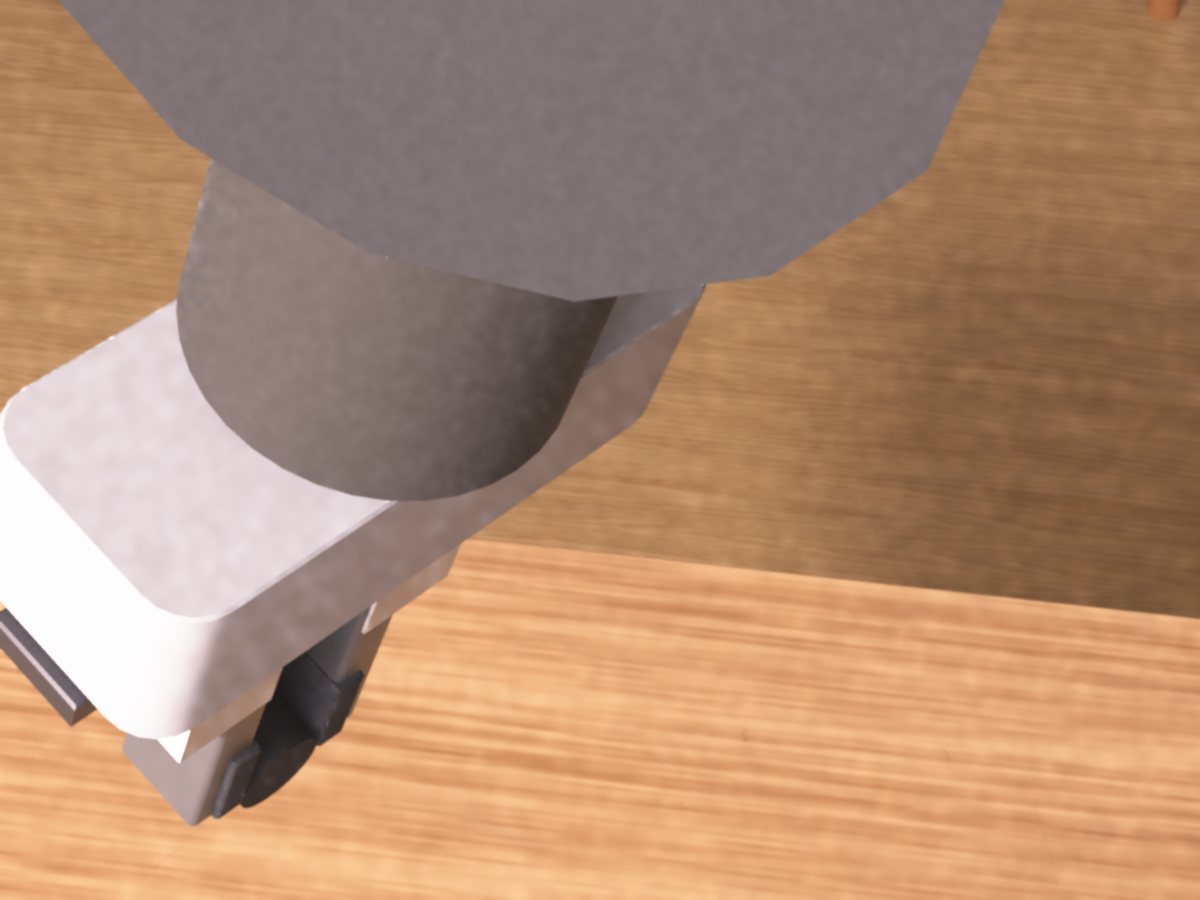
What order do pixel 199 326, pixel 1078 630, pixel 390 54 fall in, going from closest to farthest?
pixel 390 54
pixel 199 326
pixel 1078 630

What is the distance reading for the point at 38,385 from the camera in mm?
409

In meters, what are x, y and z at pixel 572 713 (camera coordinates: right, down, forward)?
(-0.009, 0.083, 0.909)

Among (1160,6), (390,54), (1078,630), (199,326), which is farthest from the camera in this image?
(1160,6)

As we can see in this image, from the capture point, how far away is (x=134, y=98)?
7.589 feet

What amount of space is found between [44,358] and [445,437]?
1.75 metres

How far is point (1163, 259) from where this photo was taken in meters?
2.19

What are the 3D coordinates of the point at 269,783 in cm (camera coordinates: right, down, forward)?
(-6.0, 6.1, 52.2)

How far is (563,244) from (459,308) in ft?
0.22

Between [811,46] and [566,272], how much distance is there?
0.04 m

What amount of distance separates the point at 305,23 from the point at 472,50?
18 millimetres

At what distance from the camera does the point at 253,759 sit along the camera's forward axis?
501mm

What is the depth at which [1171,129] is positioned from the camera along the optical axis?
7.536 feet

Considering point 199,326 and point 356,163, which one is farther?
point 199,326

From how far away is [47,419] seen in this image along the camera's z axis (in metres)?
0.41

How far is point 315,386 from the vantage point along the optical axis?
1.285ft

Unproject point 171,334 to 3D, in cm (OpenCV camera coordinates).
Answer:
(-6.3, -1.7, 42.0)

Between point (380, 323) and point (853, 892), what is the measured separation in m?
0.52

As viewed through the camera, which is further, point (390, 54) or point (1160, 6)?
point (1160, 6)

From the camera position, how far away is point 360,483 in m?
0.41

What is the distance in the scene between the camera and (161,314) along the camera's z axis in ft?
1.38

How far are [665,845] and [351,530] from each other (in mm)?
481

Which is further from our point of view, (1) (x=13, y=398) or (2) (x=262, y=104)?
(1) (x=13, y=398)
